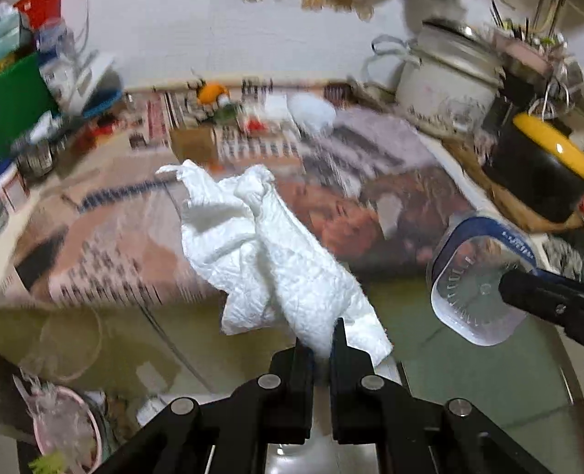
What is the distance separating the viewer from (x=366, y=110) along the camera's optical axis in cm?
65.0

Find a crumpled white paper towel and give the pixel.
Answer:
(272, 254)

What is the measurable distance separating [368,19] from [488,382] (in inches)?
38.07

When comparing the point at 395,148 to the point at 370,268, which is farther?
the point at 395,148

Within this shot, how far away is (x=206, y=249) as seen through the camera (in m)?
0.12

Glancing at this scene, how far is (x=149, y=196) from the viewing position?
1.196ft

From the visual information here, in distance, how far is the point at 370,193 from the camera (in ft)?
1.33

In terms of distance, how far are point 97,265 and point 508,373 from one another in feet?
2.55

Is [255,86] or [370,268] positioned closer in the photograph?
[370,268]

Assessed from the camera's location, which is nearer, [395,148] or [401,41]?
[395,148]

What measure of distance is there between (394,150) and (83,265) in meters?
0.55

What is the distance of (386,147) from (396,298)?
295 mm

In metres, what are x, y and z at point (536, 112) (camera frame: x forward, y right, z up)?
(0.558, 0.726, 0.407)

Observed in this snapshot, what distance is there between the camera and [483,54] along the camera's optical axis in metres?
0.40

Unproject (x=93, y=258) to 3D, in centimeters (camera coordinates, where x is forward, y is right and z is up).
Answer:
(28.7, -24.8, -2.1)

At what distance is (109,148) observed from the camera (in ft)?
1.47

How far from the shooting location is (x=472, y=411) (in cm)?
5.3

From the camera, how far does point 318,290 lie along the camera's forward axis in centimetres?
10.8
